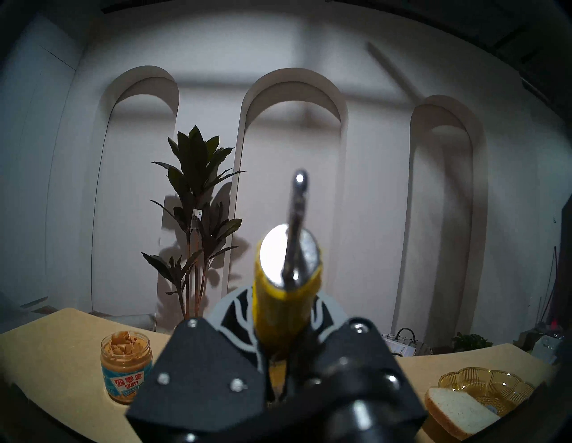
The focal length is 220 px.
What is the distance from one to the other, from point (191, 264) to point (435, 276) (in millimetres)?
1938

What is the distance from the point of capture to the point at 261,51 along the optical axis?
155.6cm

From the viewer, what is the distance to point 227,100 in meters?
1.549

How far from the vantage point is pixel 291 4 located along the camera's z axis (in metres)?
1.565

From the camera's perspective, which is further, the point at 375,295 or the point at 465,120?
the point at 465,120

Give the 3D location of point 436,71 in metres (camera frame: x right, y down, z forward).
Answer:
(1.331, -1.277, 1.559)

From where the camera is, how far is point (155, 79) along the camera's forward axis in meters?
1.732

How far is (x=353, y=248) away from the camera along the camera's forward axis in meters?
1.547

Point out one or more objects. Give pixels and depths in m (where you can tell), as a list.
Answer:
- knife (286, 288)
- open jar (126, 366): 0.239 m

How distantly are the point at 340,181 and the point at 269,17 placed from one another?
150.5 centimetres

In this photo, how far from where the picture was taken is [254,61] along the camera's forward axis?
1.554m

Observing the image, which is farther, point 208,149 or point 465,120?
point 465,120

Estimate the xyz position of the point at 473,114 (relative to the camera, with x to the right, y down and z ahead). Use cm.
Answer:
(166.8, -91.6, 155.5)

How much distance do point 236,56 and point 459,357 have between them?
2.110 meters

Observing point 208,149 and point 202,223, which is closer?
point 208,149

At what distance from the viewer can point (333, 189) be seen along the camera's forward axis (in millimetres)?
1731

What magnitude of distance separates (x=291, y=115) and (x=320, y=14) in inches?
37.08

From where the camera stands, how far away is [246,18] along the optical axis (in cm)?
156.1
